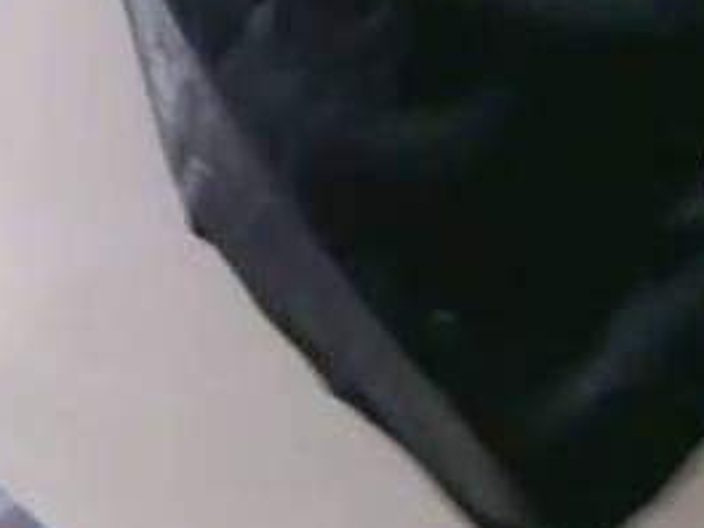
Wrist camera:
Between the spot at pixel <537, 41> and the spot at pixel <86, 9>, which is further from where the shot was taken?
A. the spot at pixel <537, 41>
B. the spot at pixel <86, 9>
B
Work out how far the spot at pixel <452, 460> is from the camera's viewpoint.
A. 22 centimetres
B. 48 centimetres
B
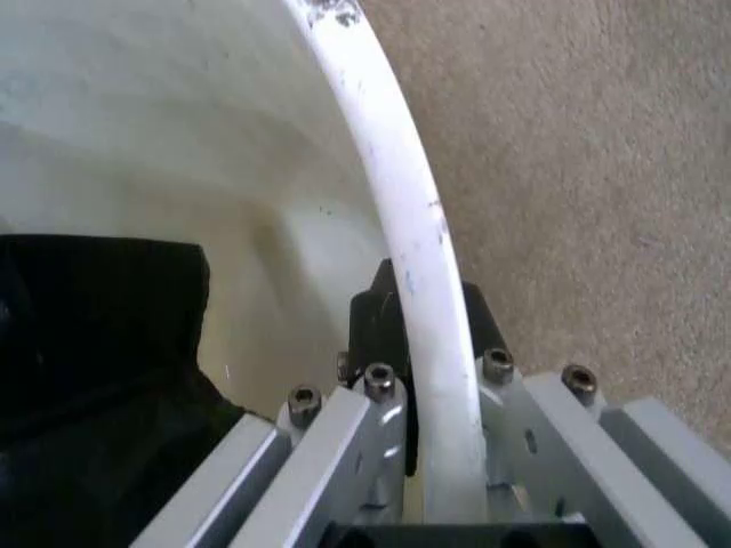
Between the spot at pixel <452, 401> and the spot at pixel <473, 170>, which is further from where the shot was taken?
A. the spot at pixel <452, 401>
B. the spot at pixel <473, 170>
B
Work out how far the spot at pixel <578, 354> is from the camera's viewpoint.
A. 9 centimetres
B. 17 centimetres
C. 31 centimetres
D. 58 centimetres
C
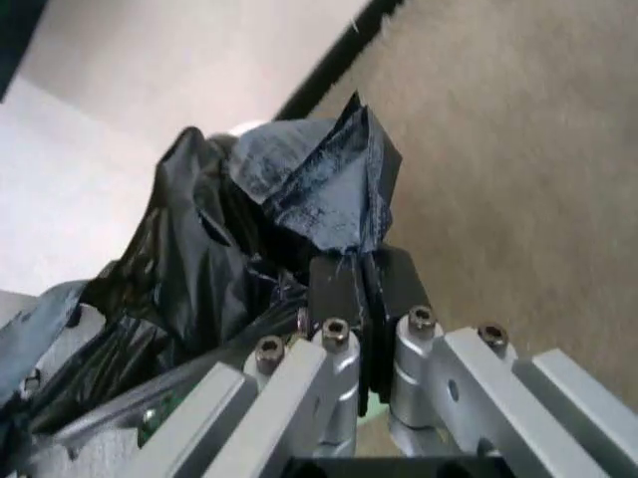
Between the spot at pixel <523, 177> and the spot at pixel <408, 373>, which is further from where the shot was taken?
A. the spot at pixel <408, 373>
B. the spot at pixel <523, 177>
B
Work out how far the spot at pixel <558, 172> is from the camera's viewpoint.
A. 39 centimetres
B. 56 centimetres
A
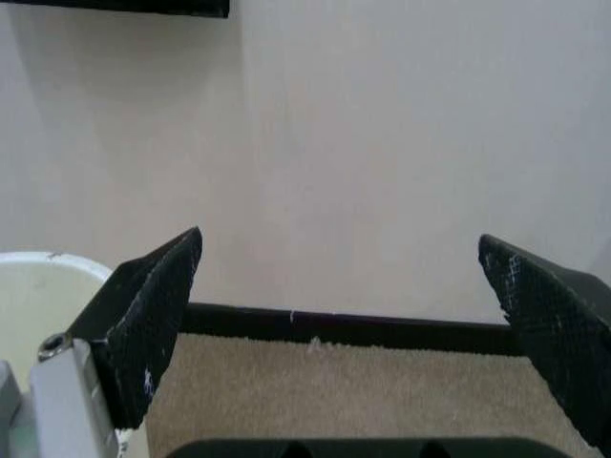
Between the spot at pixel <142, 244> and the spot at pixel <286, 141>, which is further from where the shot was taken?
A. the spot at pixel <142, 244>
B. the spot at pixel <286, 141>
A
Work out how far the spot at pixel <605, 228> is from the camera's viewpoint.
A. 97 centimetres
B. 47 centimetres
B
